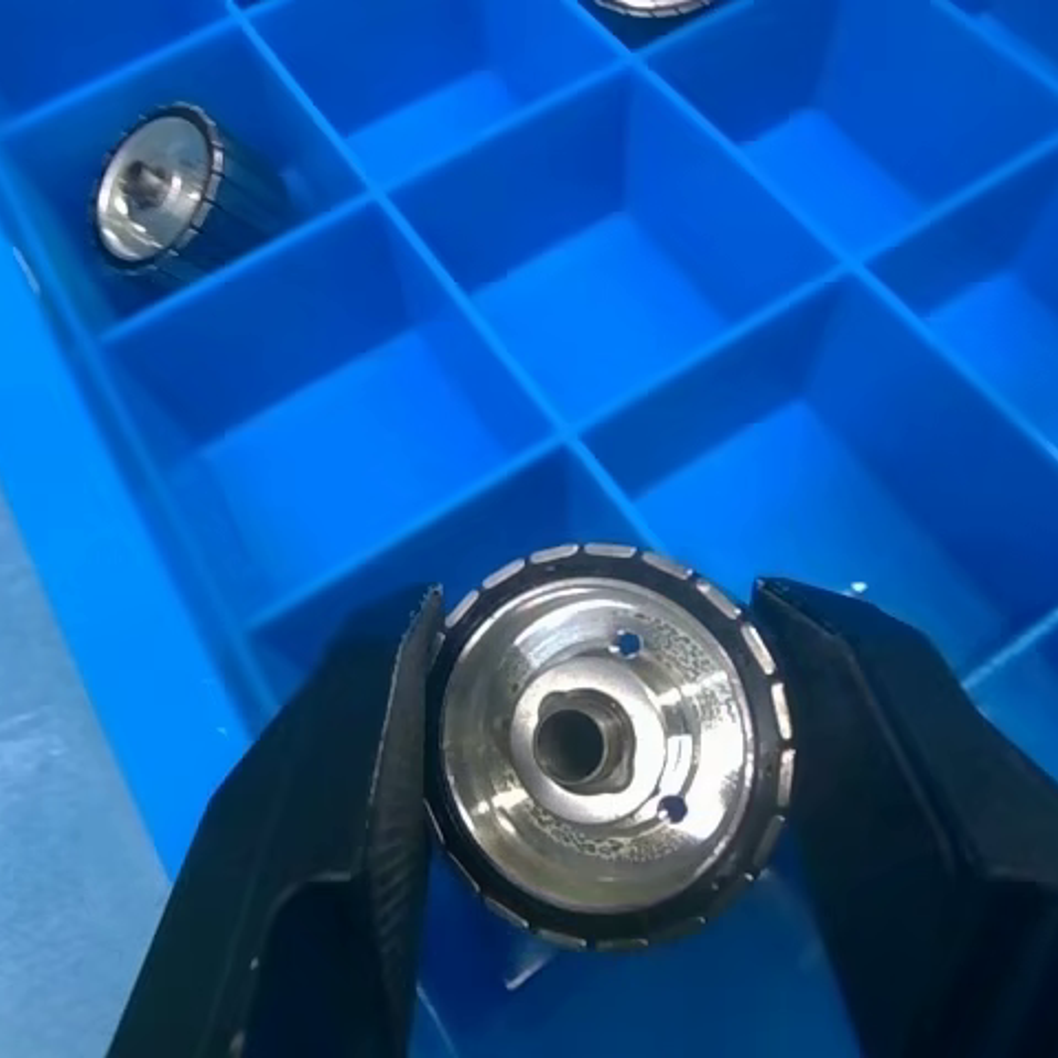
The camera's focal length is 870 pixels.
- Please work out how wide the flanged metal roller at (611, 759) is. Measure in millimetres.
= 37
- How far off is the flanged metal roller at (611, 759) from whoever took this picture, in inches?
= 3.4
